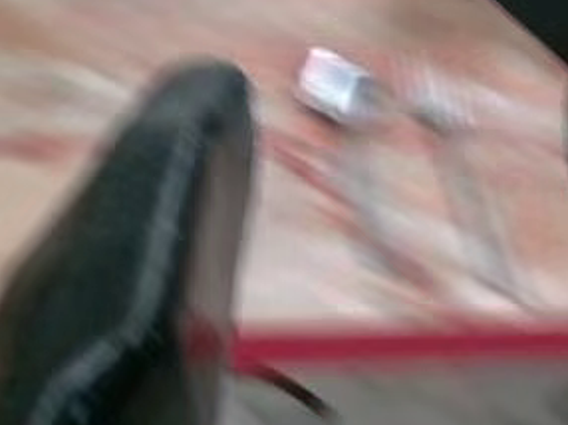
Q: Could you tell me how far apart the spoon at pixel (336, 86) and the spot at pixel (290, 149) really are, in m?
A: 0.077
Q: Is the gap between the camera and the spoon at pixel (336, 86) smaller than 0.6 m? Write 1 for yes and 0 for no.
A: 1
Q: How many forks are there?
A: There is one fork.
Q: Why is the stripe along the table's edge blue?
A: It's red, not blue.
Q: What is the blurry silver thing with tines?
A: A fork
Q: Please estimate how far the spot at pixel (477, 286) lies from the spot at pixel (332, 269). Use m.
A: 0.058
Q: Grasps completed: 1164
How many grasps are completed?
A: 1164 grasps have been completed.
